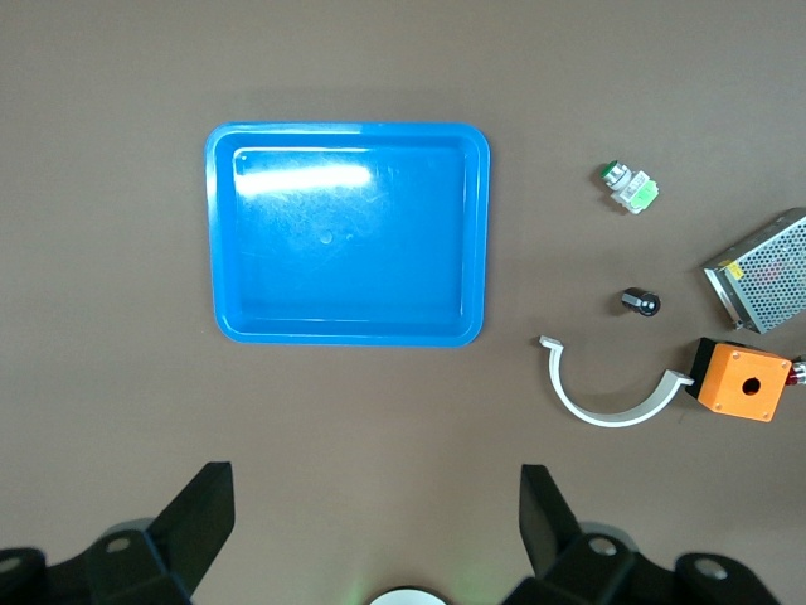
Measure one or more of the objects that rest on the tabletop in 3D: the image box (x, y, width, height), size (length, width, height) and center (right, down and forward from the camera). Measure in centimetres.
- black cylindrical part: [621, 287, 40, 29], [3.4, 2.4, 5.0], [28.5, -0.4, 58.8] cm
- blue plastic tray: [205, 122, 285, 225], [32.6, 25.9, 3.0], [-6.5, -7.8, 59.5] cm

